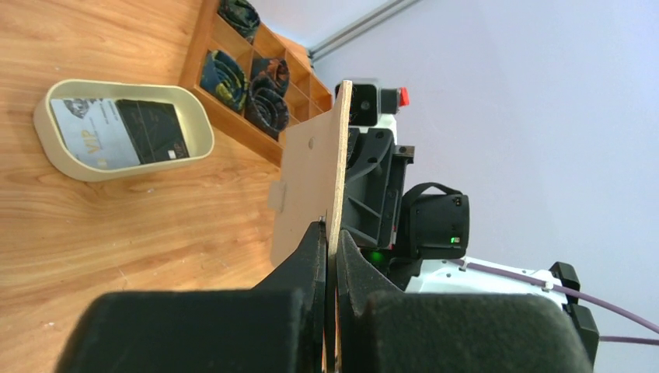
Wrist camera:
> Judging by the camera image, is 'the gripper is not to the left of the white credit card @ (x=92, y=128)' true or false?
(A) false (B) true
B
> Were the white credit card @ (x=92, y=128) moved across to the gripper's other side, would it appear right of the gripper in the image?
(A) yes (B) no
A
